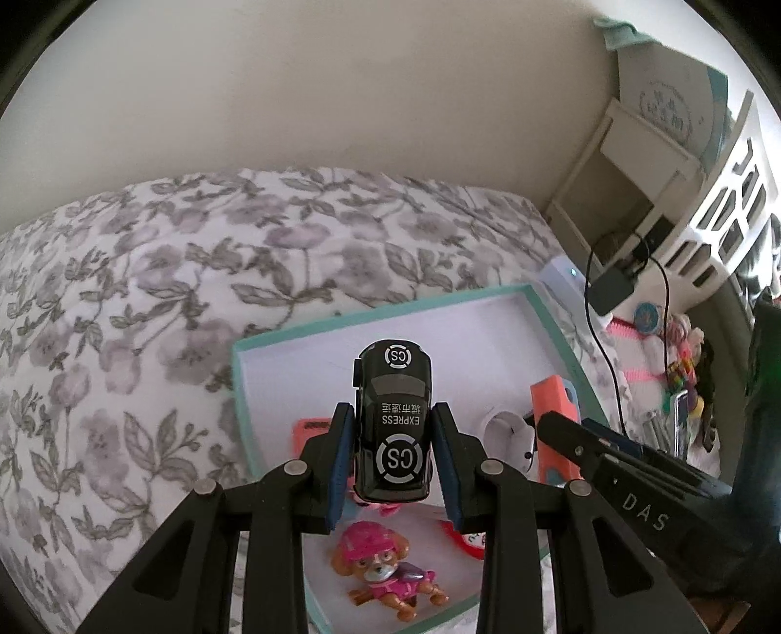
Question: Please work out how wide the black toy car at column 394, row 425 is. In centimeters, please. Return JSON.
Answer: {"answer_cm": 2.8}

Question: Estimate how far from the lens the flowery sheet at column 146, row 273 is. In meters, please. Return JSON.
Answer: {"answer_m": 0.230}

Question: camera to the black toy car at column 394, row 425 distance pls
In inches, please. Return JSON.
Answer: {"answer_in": 4.2}

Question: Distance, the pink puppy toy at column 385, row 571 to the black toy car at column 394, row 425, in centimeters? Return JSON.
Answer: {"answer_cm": 10.6}

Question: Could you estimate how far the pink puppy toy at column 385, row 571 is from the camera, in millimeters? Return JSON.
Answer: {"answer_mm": 133}

